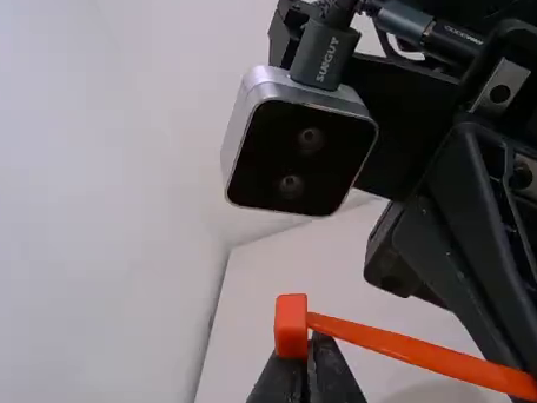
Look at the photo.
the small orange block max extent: 1.1 centimeters
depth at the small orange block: 7.6 centimeters
